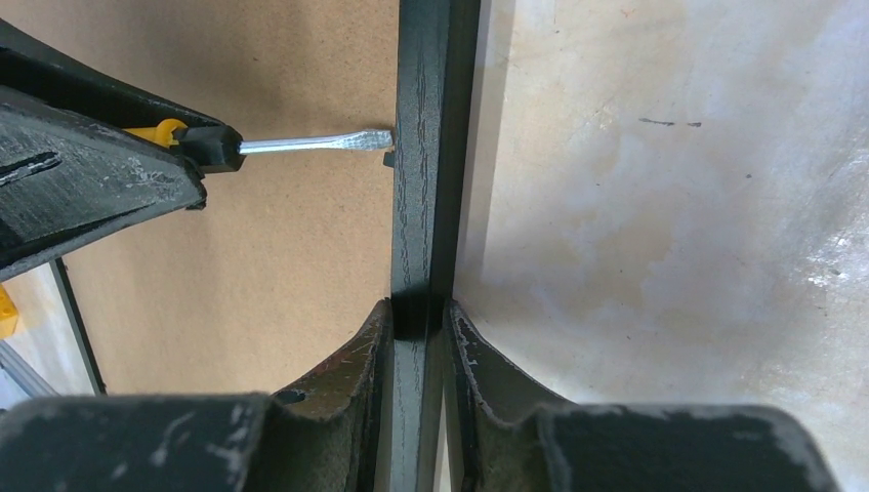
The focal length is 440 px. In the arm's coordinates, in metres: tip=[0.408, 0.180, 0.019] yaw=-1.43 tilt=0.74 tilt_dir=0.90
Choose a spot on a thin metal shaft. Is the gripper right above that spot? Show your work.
Thin metal shaft: pixel (369, 138)
Where the gripper would land: (431, 304)
Error right in the image: about -0.013 m
Error up in the image: about 0.056 m
Image right, in the arm's axes = (cos(yaw), sin(yaw)) = (cos(-1.43), sin(-1.43)) = (0.140, -0.990)
Image up, in the arm's axes = (-sin(yaw), cos(yaw)) = (0.990, 0.140)
Move = error right * image right + error up * image up = -0.013 * (0.140, -0.990) + 0.056 * (0.990, 0.140) = (0.054, 0.021) m
Goal = tip + move = (0.408, 0.180) + (0.054, 0.021) = (0.462, 0.201) m
Length of the move = sqrt(0.054^2 + 0.021^2) = 0.058 m
Lined up (within 0.02 m)? 0.058 >= 0.02, so no
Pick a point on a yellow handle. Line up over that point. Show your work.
Yellow handle: pixel (158, 133)
Where the gripper would land: (431, 304)
Error right in the image: about -0.057 m
Error up in the image: about 0.059 m
Image right, in the arm's axes = (cos(yaw), sin(yaw)) = (cos(-1.43), sin(-1.43)) = (0.140, -0.990)
Image up, in the arm's axes = (-sin(yaw), cos(yaw)) = (0.990, 0.140)
Move = error right * image right + error up * image up = -0.057 * (0.140, -0.990) + 0.059 * (0.990, 0.140) = (0.050, 0.065) m
Goal = tip + move = (0.408, 0.180) + (0.050, 0.065) = (0.458, 0.245) m
Length of the move = sqrt(0.050^2 + 0.065^2) = 0.082 m
Lined up to begin with (within 0.02 m)? 0.082 >= 0.02, so no
